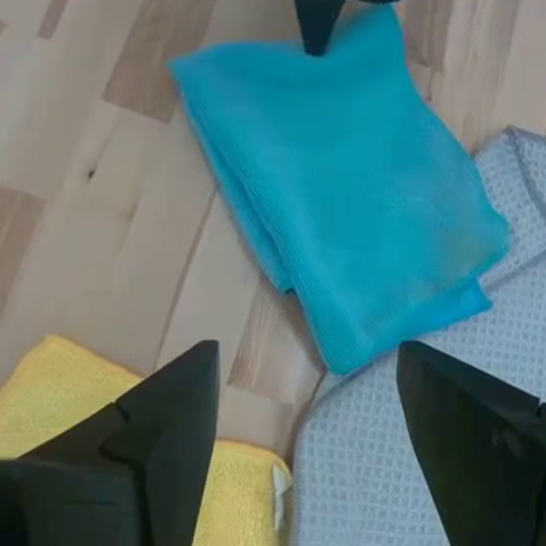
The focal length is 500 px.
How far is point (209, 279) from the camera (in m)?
0.312
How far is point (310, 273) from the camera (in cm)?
30.8
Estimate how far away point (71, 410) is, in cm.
28.1
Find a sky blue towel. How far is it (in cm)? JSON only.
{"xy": [374, 229], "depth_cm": 32.9}
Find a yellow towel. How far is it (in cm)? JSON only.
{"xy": [65, 384], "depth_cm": 28.3}
